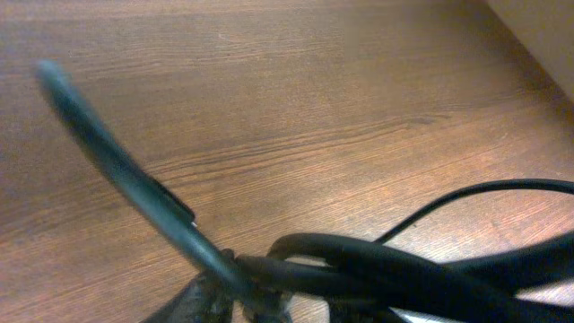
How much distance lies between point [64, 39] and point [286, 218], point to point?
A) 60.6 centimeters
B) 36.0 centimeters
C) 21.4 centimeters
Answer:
B
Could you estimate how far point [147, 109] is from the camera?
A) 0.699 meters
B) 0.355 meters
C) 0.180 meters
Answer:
B
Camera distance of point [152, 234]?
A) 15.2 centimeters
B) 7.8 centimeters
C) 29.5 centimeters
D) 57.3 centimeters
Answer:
C
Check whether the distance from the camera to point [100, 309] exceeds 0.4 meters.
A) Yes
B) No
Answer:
B
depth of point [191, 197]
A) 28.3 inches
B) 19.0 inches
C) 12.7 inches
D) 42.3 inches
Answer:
C
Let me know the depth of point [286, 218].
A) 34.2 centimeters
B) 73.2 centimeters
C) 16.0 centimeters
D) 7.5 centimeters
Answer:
A
